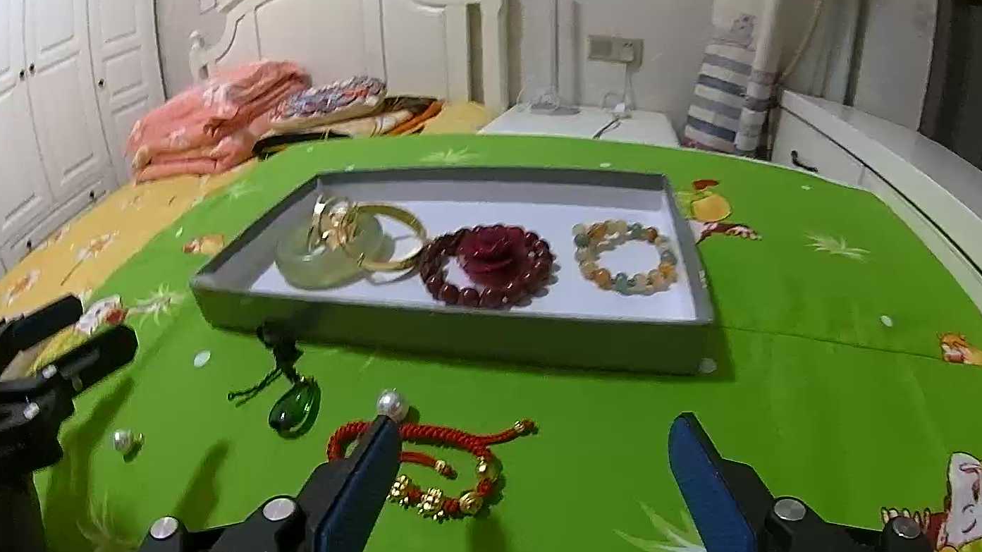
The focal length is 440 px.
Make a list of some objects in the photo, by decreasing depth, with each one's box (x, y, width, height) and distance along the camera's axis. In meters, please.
white nightstand: [480, 104, 200, 43], 1.108 m
folded pink quilt: [135, 147, 117, 36], 1.059 m
folded pink quilt: [127, 61, 185, 119], 1.004 m
multicolored bead bracelet: [572, 220, 105, 75], 0.265 m
gold bangle: [339, 204, 88, 68], 0.263 m
pale jade bangle: [276, 213, 118, 77], 0.244 m
dark red bead bracelet: [419, 225, 135, 84], 0.238 m
green pendant: [269, 378, 51, 60], 0.171 m
white pearl: [376, 388, 34, 35], 0.170 m

